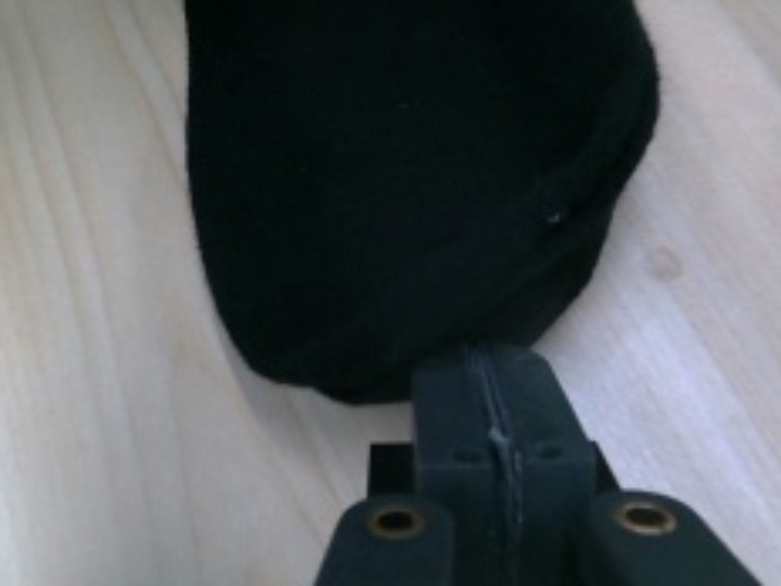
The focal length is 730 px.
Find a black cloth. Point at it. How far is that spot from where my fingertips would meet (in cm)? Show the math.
Where the fingertips would meet: pixel (467, 402), depth: about 11.2 cm
Black cloth: pixel (422, 89), depth: about 13.6 cm
Ahead = object depth - fingertip depth = 13.6 - 11.2 = 2.4 cm
Right of the fingertips: about -0.6 cm
Down from the fingertips: about -5.7 cm
Distance = sqrt(ahead^2 + right^2 + down^2) = sqrt(2.4^2 + (-0.6)^2 + (-5.7)^2) = 6.2 cm
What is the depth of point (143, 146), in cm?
14.3
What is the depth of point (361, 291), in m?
0.113
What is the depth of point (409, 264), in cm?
11.3
